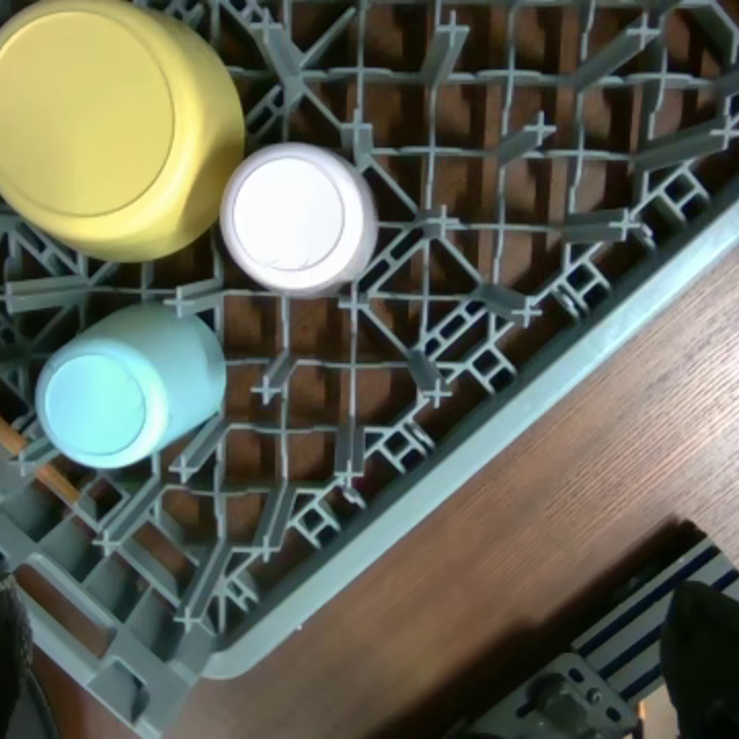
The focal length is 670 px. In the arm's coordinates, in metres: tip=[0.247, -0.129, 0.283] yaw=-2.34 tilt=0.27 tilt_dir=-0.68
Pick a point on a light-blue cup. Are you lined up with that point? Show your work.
Light-blue cup: at (130, 386)
Going straight down, the gripper lands at: (355, 349)
Offset right in the picture ≈ -0.093 m
Offset up in the picture ≈ -0.003 m
Picture right, in the arm's axes = (cos(yaw), sin(yaw)) = (cos(-2.34), sin(-2.34)) = (-0.696, -0.718)
Picture up, in the arm's axes = (-sin(yaw), cos(yaw)) = (0.718, -0.696)
Move = offset right × picture right + offset up × picture up = -0.093 × (-0.696, -0.718) + (-0.003) × (0.718, -0.696) = (0.063, 0.069) m
Goal = tip + move = (0.247, -0.129) + (0.063, 0.069) = (0.310, -0.060) m
Length of the move = √(0.063² + 0.069²) = 0.093 m
Lined up (within 0.02 m)? 0.093 ≥ 0.02, so no
